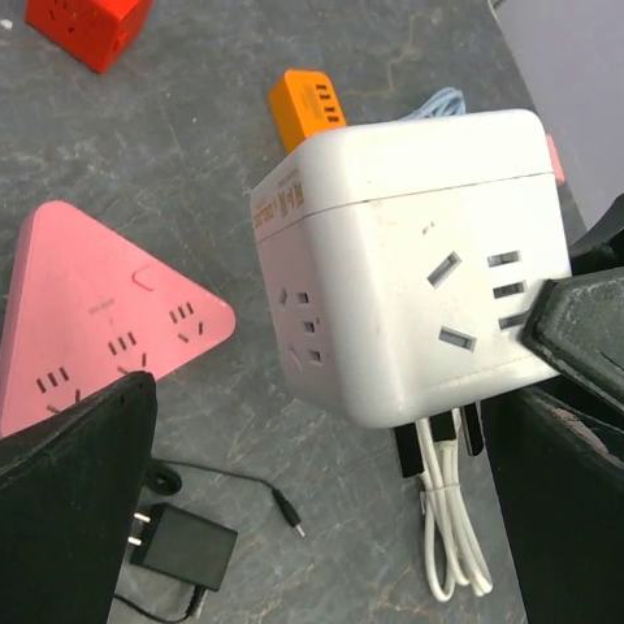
Operator: Where, right or left, would the pink triangular power strip be in a top-bottom flipped copy of the picture?
Robot: left
Operator: In the camera image, if the gripper moves a little to the left, is it moving away from or toward the pink triangular power strip?
Robot: toward
Operator: Does reaching the white cube adapter with the camera take a longer move than reaching the pink triangular power strip?
Robot: no
Operator: Cutting the print down the middle and keeping only the right piece, would you still have most of the white cube adapter?
Robot: yes
